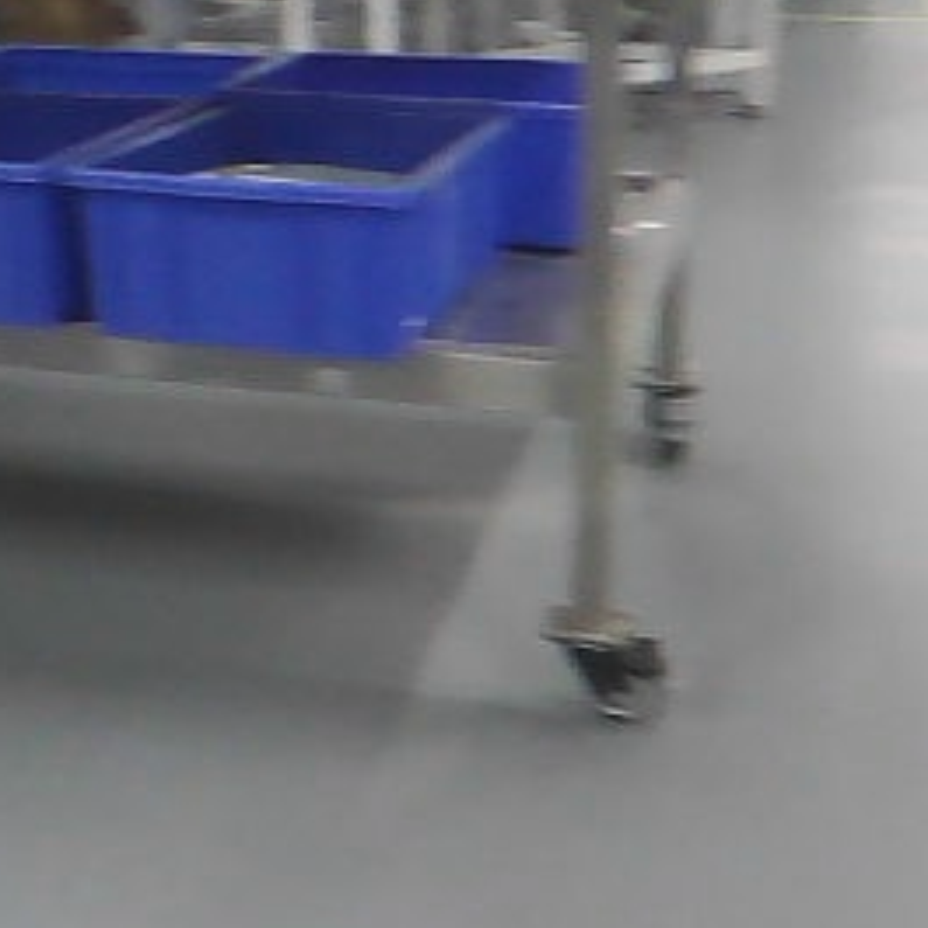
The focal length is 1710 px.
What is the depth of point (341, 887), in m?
1.570
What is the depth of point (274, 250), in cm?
164.2
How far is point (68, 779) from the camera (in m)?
1.718
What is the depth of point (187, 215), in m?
1.638
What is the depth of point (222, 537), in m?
2.198
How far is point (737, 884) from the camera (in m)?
1.545
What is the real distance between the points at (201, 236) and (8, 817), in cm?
59.9
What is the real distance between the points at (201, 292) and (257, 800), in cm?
50.5
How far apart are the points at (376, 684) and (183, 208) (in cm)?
59.6
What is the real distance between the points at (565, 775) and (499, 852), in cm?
14.2
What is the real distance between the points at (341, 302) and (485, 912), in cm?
58.2
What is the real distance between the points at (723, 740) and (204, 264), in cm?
72.0
